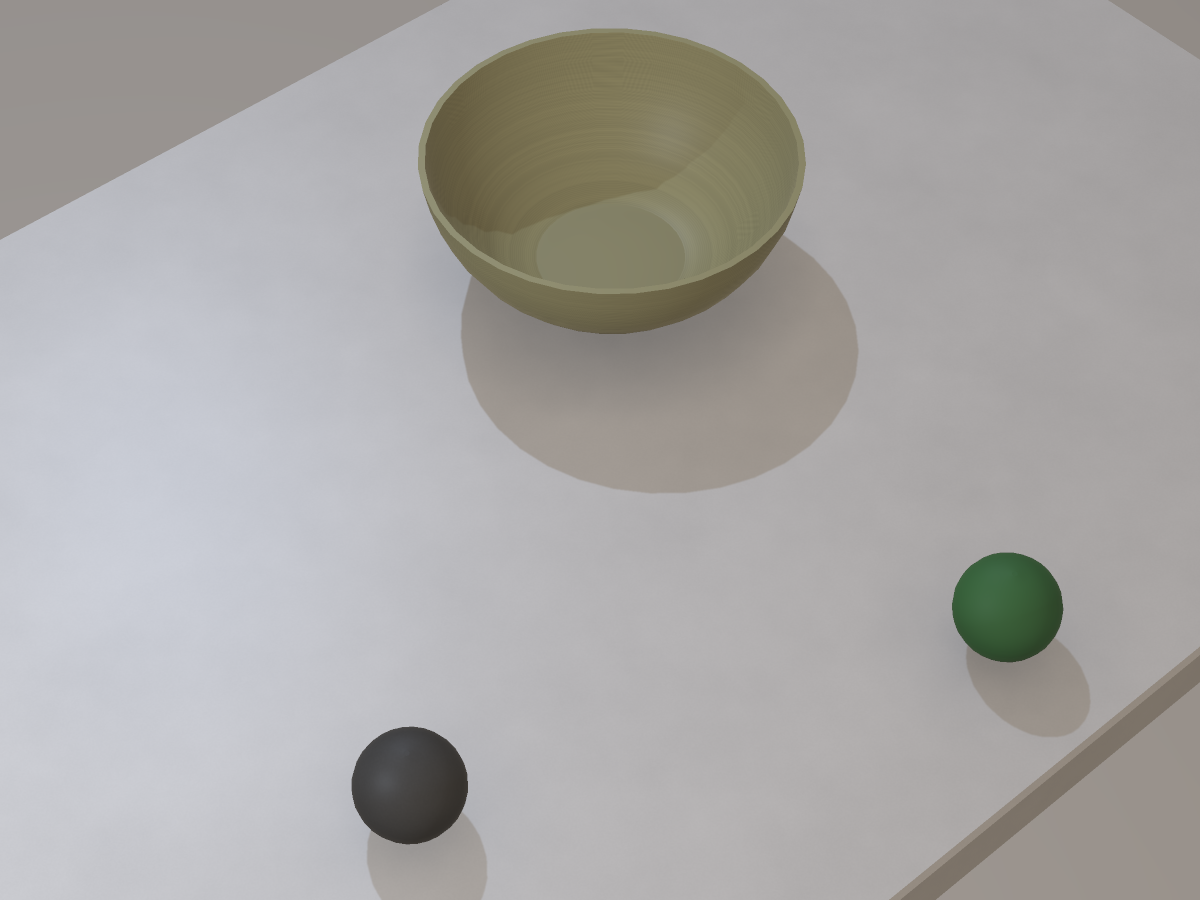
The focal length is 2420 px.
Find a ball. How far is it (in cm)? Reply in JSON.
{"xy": [409, 785], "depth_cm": 86.9}
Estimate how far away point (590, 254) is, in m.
1.093
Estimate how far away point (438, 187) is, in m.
1.059
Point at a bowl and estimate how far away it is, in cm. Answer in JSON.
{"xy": [611, 176], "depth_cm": 111.9}
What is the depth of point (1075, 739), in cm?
93.0
